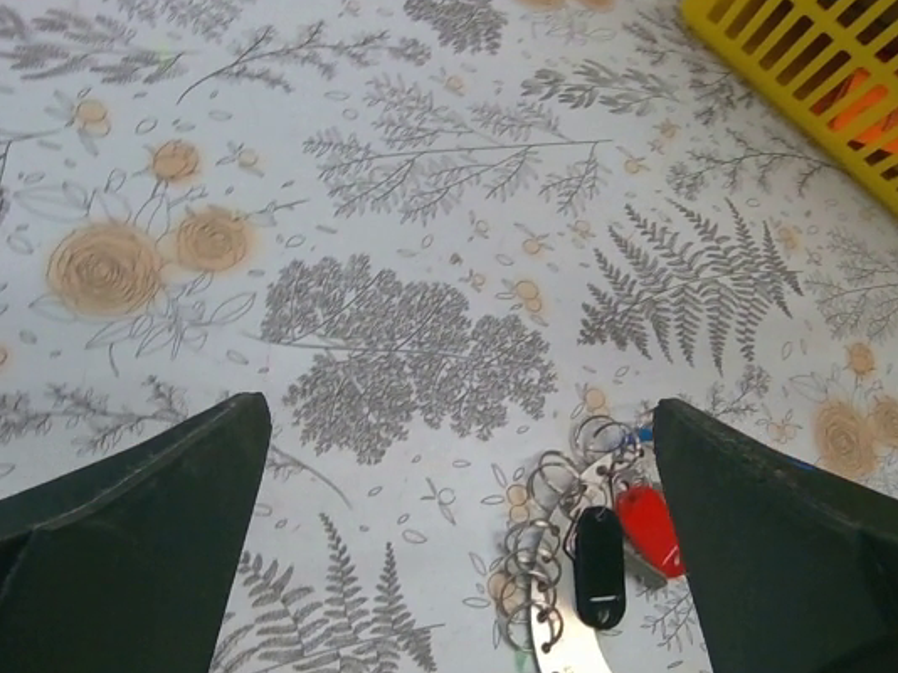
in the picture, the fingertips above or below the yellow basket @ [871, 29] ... below
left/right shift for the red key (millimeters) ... right: 78
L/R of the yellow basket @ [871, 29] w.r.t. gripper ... right
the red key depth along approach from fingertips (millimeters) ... 40
